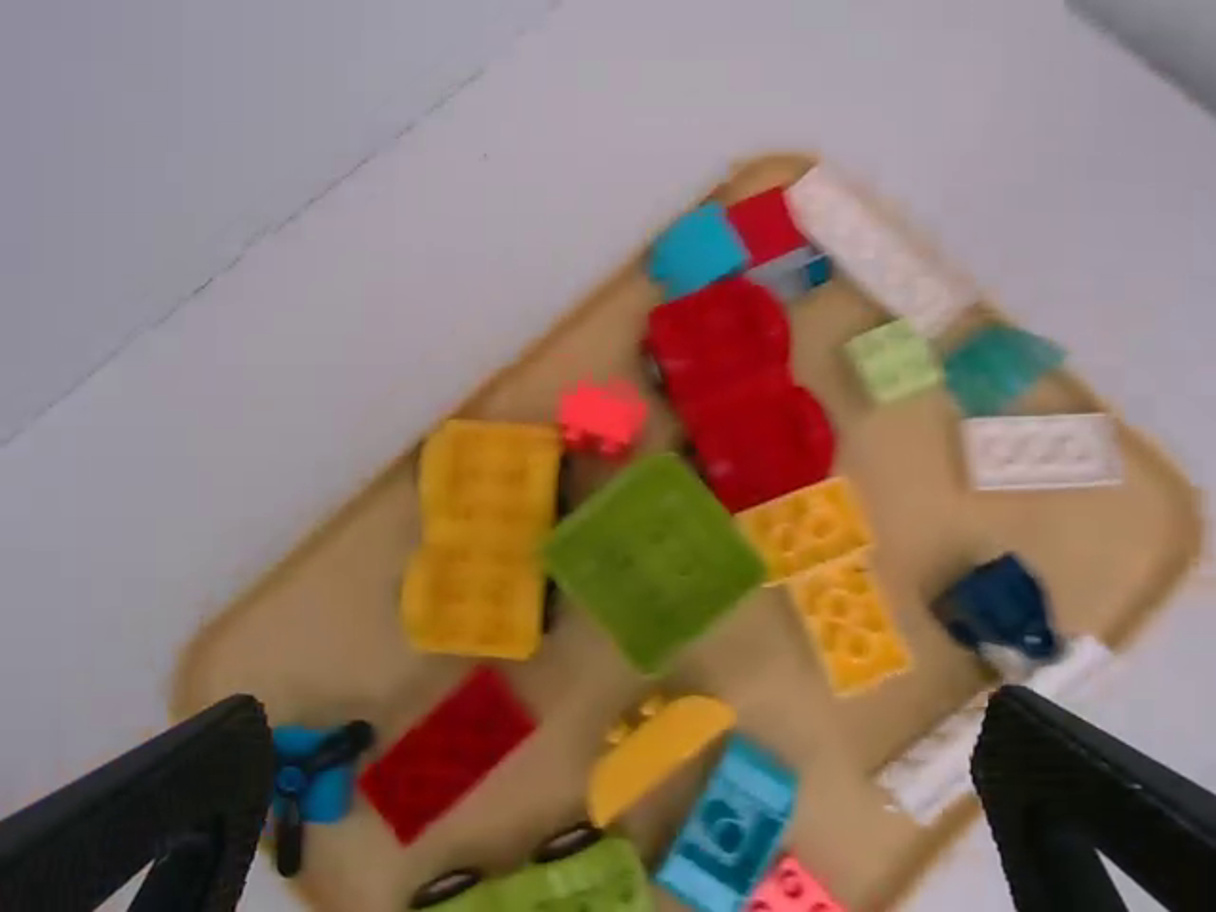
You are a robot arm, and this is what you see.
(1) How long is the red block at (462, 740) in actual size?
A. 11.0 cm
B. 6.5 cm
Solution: B
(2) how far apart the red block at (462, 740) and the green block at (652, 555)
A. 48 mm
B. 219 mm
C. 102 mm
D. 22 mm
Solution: C
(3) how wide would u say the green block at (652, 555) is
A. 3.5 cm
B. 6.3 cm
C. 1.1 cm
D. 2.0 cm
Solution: B
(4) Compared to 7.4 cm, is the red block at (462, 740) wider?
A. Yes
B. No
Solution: B
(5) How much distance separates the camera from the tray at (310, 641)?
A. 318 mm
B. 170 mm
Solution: A
